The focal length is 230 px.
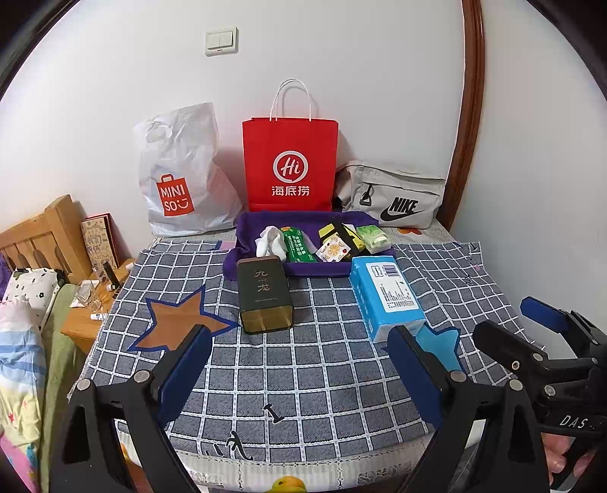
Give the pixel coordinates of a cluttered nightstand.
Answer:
[95, 303]

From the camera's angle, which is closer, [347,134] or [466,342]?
[466,342]

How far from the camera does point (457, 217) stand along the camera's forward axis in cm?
74.4

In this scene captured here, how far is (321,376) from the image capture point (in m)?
0.308

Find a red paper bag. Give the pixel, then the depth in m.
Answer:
(290, 166), 0.536 m

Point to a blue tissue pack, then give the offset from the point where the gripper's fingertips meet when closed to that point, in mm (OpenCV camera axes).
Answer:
(387, 295), offset (143, 18, 228)

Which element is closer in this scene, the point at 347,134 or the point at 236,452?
the point at 236,452

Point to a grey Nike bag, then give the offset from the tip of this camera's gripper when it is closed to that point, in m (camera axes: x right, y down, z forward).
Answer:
(394, 196), offset (0.261, -0.219, 0.457)

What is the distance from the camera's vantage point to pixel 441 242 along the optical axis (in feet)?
1.998

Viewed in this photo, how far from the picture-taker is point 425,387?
0.070 meters

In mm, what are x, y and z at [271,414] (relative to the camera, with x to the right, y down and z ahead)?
(-37, 199, 259)

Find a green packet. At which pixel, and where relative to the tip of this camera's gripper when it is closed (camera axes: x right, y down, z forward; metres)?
[298,245], offset (-0.003, -0.075, 0.384)

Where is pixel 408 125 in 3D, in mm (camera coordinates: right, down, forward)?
(345, -439, 588)

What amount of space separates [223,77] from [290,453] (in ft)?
2.614

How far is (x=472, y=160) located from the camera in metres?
0.601

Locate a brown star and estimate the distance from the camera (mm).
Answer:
[179,322], 359 mm

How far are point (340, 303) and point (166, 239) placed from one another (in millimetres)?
468

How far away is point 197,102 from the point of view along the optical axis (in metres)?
0.487

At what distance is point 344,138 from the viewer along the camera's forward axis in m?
0.612

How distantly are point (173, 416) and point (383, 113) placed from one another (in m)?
0.774

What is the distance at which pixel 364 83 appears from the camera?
50.3cm

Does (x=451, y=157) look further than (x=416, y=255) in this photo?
Yes

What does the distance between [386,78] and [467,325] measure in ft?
2.244
